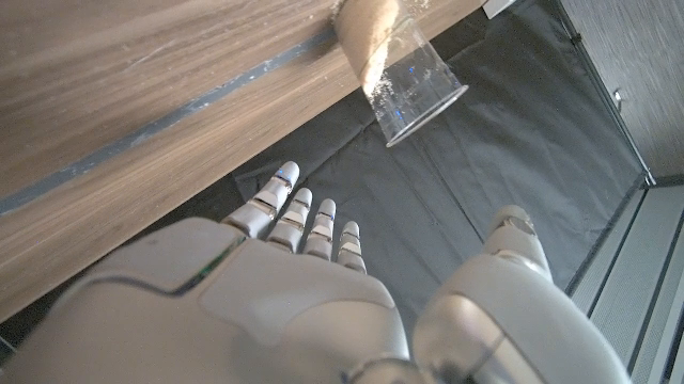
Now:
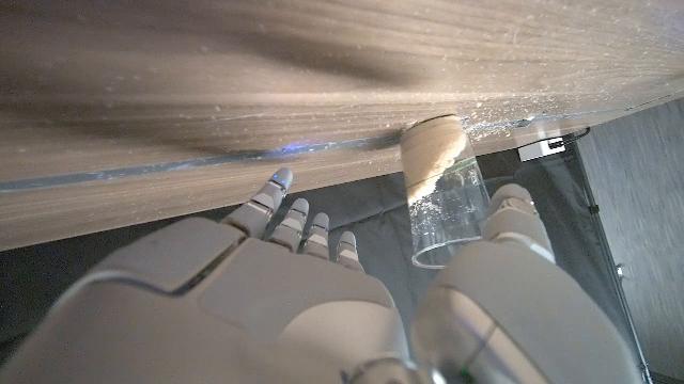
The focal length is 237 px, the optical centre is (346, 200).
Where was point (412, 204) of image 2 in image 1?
[370, 95]
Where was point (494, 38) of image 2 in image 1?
out of view
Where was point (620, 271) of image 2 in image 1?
[617, 96]
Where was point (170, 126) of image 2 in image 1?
[96, 86]
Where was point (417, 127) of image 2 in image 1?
[344, 8]
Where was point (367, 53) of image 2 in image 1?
out of view
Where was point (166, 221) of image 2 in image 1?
[169, 219]
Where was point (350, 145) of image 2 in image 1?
[288, 58]
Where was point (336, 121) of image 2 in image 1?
[252, 27]
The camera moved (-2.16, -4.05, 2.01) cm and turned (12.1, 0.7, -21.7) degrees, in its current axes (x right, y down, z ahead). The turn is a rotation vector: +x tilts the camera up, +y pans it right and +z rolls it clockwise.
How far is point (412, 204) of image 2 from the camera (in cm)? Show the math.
Match in image 1: (370, 95)
Lens distortion: small, but non-square pixels can throw off triangulation
Estimated depth ~ 24.4 cm
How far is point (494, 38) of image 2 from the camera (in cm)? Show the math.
Match in image 1: out of view, so can't triangulate
Estimated depth ~ 11.7 cm
